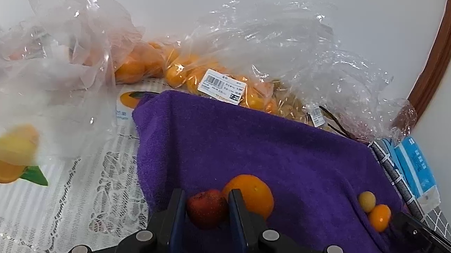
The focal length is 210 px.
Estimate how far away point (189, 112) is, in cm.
20.4
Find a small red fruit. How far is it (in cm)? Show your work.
Location: (206, 207)
Opposite edges: (200, 192), (215, 227)
Span in the image = sqrt((215 - 200)**2 + (227 - 192)**2) = 38 px
True span ~ 2.1 cm
Depth = focal length * true span / span in the image = 210 * 2.1 / 38 = 11.6 cm
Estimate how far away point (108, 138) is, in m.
0.183
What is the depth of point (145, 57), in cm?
27.1
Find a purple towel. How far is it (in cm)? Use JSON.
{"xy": [197, 143], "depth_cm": 20.0}
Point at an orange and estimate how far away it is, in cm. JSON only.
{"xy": [257, 195], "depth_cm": 14.6}
